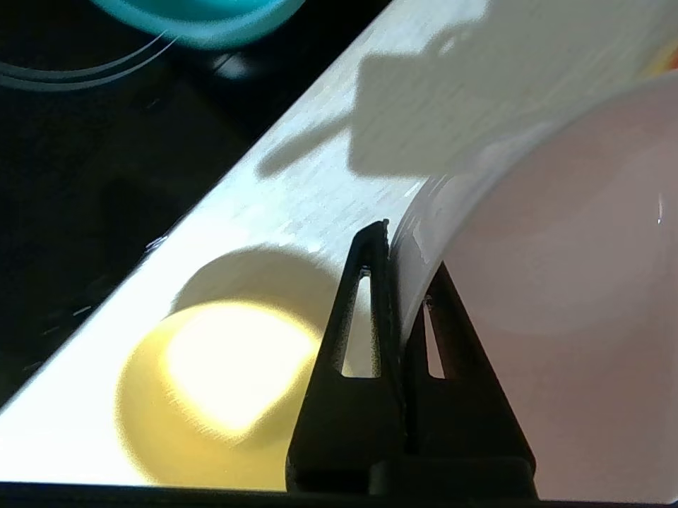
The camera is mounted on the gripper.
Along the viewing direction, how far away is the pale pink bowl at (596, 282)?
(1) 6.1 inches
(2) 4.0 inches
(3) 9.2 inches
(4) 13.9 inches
(1) 6.1 inches
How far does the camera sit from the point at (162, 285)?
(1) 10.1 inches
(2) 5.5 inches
(1) 10.1 inches
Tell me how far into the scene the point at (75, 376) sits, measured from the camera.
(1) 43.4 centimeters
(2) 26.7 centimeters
(2) 26.7 centimeters
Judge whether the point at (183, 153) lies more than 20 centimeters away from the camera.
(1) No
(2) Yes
(2) Yes
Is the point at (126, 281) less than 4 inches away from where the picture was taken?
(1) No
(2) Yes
(1) No
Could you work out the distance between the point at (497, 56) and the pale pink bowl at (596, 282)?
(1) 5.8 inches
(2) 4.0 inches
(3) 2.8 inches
(1) 5.8 inches
